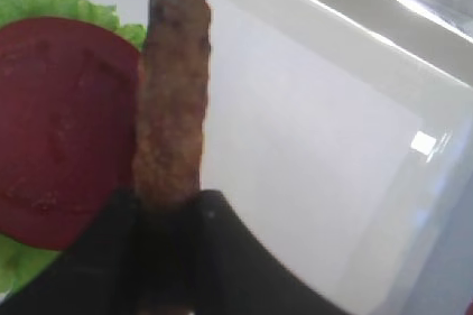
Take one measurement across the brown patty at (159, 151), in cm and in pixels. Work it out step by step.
True size ≈ 1.4 cm
Opposite edges: (137, 150), (201, 154)
Size in pixels = √((201 - 137)² + (154 - 150)²) = 64 px
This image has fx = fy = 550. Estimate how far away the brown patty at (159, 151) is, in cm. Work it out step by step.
Distance from the camera = focal length · true size / size in pixels = 550 · 1.4 / 64 = 12.0 cm
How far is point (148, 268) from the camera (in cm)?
11.8
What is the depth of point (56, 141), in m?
0.202
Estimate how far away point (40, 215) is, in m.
0.201
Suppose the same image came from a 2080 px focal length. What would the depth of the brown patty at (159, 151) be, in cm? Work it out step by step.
Distance from the camera = focal length · true size / size in pixels = 2080 · 1.4 / 64 = 45.5 cm
